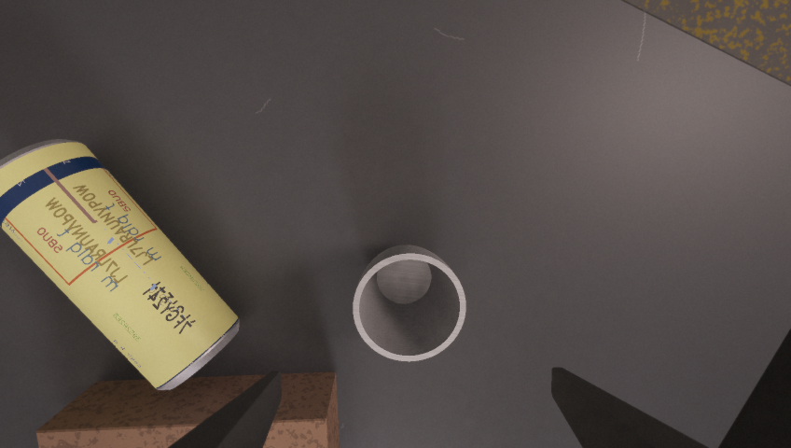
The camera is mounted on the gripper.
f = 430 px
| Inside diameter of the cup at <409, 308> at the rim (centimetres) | 4.9 centimetres |
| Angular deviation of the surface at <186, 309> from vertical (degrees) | 38° |
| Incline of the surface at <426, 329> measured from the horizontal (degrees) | 83° |
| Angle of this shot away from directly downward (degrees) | 10° |
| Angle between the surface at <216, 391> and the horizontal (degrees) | 90° |
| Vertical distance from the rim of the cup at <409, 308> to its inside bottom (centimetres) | 5.2 centimetres |
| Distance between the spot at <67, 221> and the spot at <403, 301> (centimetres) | 17.7 centimetres |
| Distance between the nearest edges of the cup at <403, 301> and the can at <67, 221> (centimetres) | 7.0 centimetres |
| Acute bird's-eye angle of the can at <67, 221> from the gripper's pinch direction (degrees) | 53° |
